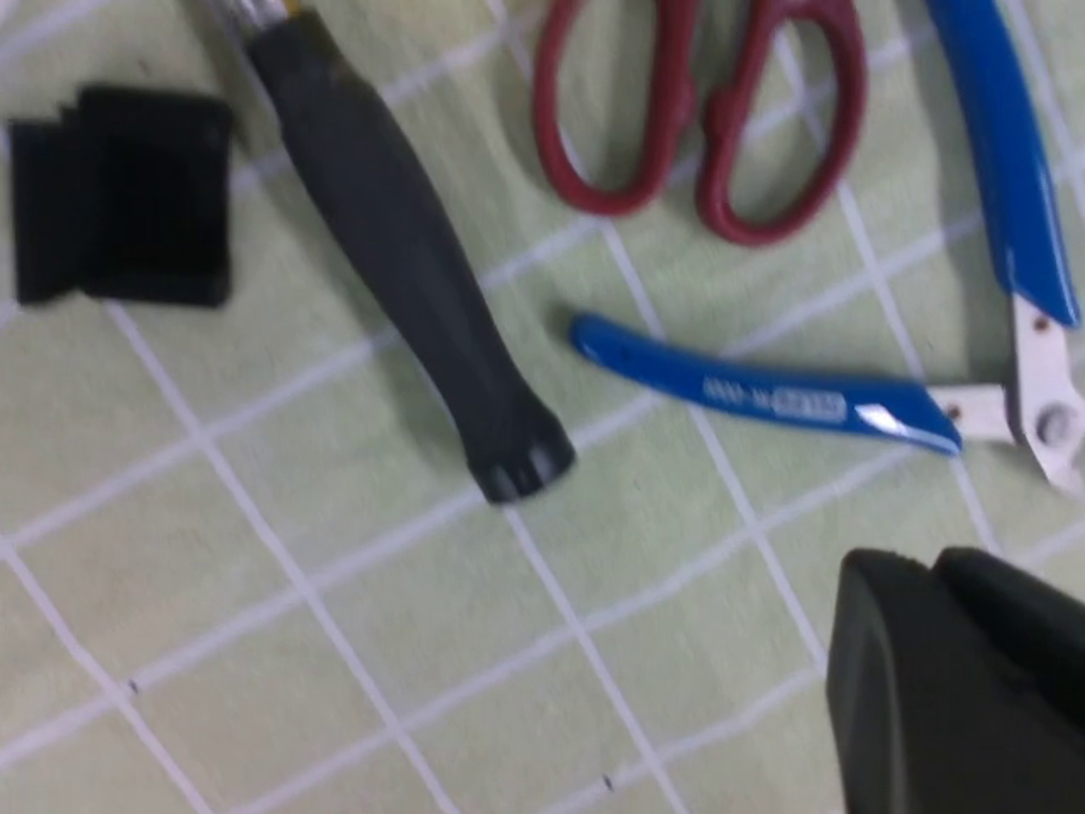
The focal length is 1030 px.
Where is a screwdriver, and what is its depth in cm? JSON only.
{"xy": [399, 256], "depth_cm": 19.5}
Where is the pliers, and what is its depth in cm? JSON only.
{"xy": [814, 399], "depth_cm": 22.5}
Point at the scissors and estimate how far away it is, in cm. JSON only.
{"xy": [670, 105], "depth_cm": 20.7}
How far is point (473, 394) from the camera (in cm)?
20.6
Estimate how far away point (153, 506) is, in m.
0.222
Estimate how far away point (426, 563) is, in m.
0.233
